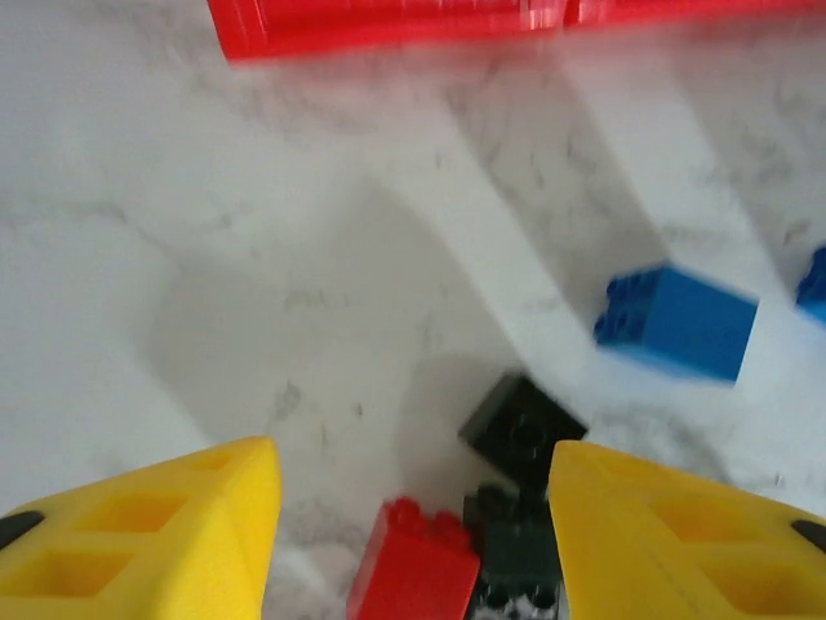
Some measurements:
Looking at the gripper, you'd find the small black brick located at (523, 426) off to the right in this shot.
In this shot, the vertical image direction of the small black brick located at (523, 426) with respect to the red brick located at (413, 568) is up.
